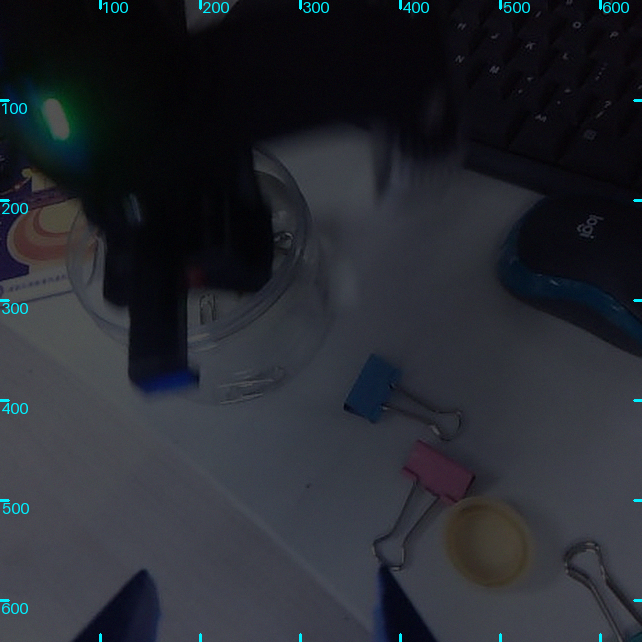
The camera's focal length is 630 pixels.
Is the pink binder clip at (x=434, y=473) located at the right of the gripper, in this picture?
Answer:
Yes.
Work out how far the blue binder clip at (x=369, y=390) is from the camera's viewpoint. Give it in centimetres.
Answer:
26.7 cm.
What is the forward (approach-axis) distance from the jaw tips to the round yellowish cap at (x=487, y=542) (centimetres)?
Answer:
9.9 cm.
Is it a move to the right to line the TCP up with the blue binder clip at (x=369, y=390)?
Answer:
Yes.
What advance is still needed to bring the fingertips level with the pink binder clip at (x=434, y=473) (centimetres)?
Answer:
12.0 cm.
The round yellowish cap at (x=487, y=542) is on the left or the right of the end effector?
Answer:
Right.
